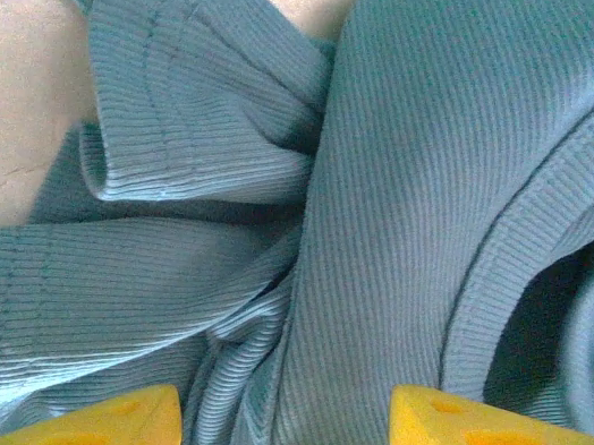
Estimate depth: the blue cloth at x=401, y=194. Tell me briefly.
0.101 m or so.
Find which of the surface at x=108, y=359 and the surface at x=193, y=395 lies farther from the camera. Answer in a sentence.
The surface at x=193, y=395, it's more distant.
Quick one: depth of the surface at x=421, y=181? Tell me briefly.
0.101 m.
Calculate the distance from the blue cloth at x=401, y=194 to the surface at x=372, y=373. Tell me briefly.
Around 0.041 m, point to point.
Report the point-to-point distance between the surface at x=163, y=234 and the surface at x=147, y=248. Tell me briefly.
Approximately 0.005 m.
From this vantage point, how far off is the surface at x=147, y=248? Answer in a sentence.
I'd estimate 0.103 m.
